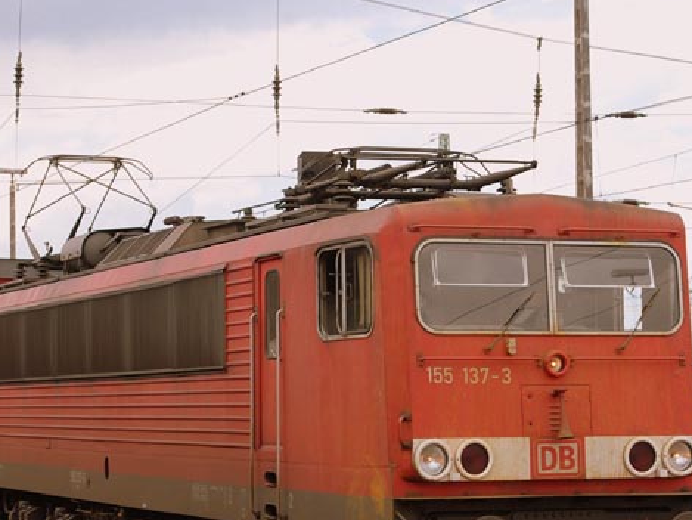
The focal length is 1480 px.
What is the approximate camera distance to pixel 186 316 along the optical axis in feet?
42.8

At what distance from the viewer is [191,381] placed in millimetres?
12994

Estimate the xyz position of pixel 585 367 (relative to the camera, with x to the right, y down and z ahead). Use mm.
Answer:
(1704, 772, 10787)

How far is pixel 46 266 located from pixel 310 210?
6765mm

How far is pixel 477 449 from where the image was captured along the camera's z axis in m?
10.2

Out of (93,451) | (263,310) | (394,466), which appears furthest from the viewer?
(93,451)

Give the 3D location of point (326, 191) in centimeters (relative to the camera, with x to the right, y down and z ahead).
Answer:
(-16, -56, 1211)

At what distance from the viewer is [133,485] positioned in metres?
14.2

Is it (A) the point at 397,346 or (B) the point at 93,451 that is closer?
(A) the point at 397,346

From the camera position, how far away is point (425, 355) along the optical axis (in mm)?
10326

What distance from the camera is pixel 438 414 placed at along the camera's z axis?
33.5ft

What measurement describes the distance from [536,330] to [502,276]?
0.45 m

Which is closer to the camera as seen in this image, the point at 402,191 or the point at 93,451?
the point at 402,191

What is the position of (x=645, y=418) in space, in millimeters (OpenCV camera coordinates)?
(2152, 1151, 10895)

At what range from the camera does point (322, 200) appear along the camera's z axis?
1228 centimetres

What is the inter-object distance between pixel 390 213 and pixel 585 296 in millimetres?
1611

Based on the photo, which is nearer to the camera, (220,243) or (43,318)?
(220,243)

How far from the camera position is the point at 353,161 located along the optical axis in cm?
1243

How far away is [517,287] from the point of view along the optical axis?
10.8 m

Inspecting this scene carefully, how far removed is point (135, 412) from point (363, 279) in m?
4.31

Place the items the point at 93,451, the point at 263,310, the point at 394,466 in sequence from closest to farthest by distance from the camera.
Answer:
the point at 394,466 → the point at 263,310 → the point at 93,451

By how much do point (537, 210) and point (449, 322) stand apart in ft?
3.83

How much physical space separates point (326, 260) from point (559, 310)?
1.73 m
